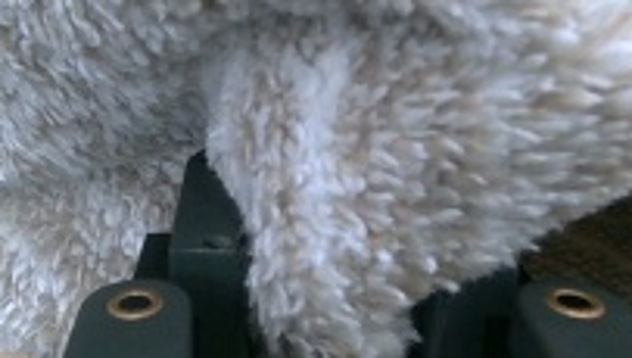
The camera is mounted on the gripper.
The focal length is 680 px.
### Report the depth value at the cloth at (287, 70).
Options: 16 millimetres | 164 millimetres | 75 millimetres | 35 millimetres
75 millimetres

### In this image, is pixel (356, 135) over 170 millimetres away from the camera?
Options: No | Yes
No

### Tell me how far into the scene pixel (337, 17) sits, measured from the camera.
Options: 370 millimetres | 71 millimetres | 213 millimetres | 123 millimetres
71 millimetres

